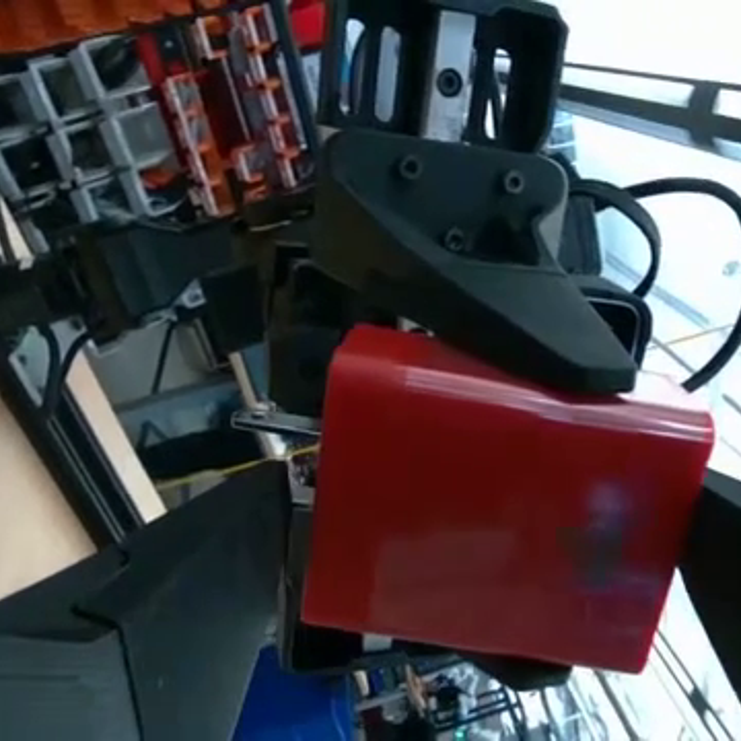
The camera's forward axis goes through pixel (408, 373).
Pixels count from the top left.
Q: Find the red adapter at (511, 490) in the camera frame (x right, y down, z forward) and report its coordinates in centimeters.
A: (1.4, 1.6, 9.2)
